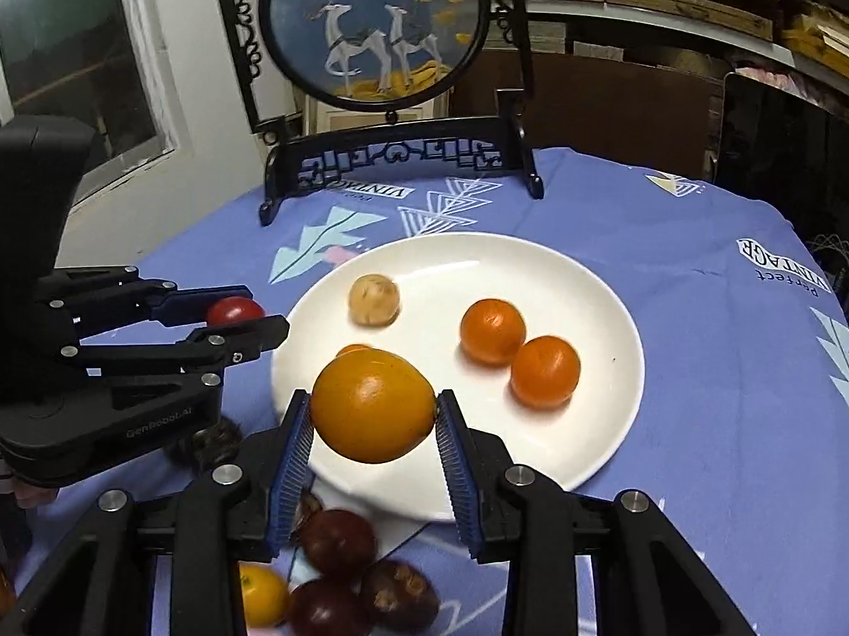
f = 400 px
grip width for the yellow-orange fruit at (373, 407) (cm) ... 3.7
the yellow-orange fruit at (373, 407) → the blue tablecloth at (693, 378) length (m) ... 0.261
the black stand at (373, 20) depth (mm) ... 415
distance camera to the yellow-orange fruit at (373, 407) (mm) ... 109
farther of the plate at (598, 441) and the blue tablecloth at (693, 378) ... blue tablecloth
